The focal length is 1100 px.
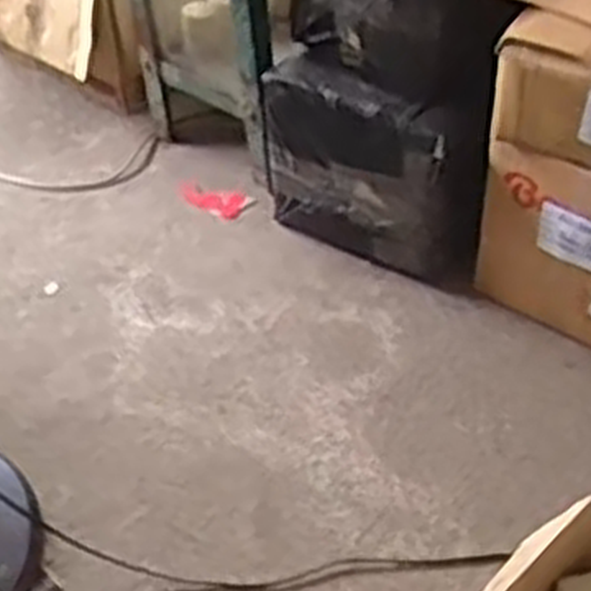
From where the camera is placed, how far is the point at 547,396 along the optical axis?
148.0 centimetres

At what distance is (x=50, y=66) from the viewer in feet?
6.480

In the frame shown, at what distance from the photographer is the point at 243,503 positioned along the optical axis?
1341 mm

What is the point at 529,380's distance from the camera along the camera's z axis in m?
1.507

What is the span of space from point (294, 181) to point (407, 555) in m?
0.624

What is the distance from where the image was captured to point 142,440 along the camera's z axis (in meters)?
1.431

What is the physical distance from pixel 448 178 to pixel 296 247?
0.298 meters

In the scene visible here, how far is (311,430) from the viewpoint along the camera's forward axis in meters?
1.433

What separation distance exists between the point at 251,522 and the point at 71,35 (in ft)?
3.112

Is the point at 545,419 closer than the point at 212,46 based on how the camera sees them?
Yes

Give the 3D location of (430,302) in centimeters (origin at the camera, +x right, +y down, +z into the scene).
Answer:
(19.9, 1.1, 160.7)

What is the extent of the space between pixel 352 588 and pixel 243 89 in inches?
32.87

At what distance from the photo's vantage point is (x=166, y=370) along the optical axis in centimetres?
152.4

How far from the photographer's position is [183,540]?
1.319 m

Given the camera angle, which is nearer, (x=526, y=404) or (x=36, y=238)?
(x=526, y=404)

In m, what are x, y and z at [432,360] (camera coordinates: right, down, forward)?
(0.193, 0.091, 1.540)

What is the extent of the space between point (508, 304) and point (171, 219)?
53.5 centimetres

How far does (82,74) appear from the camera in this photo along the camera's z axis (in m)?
1.919

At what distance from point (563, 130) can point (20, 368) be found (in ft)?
2.564

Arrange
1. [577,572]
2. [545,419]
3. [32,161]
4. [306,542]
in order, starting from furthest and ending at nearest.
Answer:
1. [32,161]
2. [545,419]
3. [306,542]
4. [577,572]

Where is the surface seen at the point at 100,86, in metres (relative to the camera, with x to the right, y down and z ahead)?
(-0.318, -0.345, 1.933)

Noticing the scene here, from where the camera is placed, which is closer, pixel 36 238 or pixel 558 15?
pixel 558 15

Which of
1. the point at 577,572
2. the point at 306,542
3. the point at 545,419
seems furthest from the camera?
the point at 545,419
